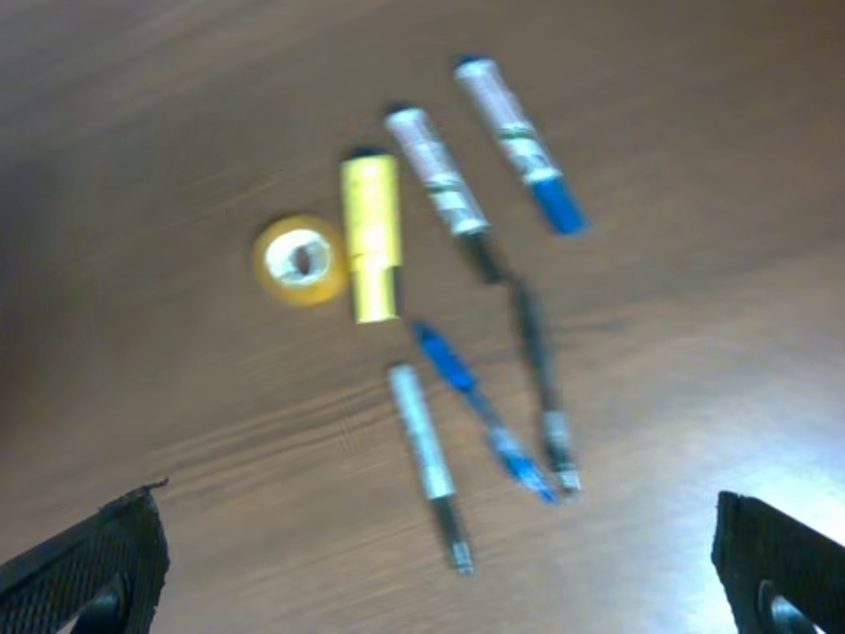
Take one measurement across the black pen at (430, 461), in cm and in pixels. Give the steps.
Physical size: about 14.0 cm
Edges: (398, 365), (468, 575)
Size in pixels = sqrt((468 - 398)^2 + (575 - 365)^2) = 221 px
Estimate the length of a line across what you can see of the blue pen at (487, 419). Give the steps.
Physical size: about 14.0 cm
Edges: (418, 322), (546, 501)
Size in pixels = sqrt((546 - 418)^2 + (501 - 322)^2) = 220 px
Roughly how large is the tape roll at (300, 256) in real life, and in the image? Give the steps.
Physical size: about 5.9 cm
Edges: (300, 215), (300, 305)
Size in pixels = 305 - 215 = 90 px
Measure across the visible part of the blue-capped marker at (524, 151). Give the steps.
Physical size: about 14.0 cm
Edges: (468, 57), (574, 233)
Size in pixels = sqrt((574 - 468)^2 + (233 - 57)^2) = 205 px
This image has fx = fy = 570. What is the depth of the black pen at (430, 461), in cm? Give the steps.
Depth = focal length * physical size / size in pixels = 570 * 14.0 / 221 = 36.1 cm
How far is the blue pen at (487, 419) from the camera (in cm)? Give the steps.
Depth = focal length * physical size / size in pixels = 570 * 14.0 / 220 = 36.3 cm
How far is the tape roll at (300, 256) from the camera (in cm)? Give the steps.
Depth = focal length * physical size / size in pixels = 570 * 5.9 / 90 = 37.4 cm
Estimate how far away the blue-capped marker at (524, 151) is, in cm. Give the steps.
Depth = focal length * physical size / size in pixels = 570 * 14.0 / 205 = 38.9 cm
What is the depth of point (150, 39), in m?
0.419
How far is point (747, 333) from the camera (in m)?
0.362
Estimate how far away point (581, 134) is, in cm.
38.4
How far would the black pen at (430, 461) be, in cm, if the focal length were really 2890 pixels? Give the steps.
Depth = focal length * physical size / size in pixels = 2890 * 14.0 / 221 = 183.1 cm
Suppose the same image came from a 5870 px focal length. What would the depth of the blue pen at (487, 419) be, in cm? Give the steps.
Depth = focal length * physical size / size in pixels = 5870 * 14.0 / 220 = 373.5 cm
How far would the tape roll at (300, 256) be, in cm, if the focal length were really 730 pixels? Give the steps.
Depth = focal length * physical size / size in pixels = 730 * 5.9 / 90 = 47.9 cm
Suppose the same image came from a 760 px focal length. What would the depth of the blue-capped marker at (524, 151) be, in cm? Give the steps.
Depth = focal length * physical size / size in pixels = 760 * 14.0 / 205 = 51.9 cm
